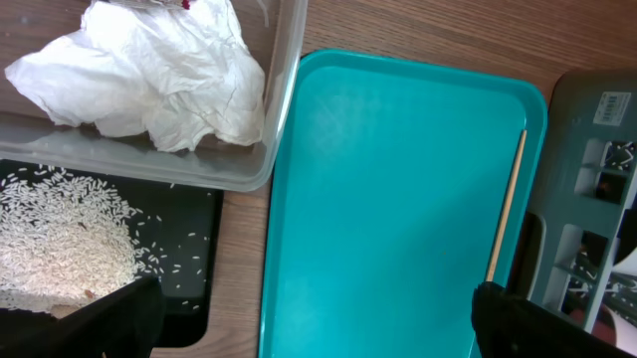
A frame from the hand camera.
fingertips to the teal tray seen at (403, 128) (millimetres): 285
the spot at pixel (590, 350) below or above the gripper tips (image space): below
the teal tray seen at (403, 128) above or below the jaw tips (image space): above
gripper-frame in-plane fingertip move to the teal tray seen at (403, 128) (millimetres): right: 91 and down: 32
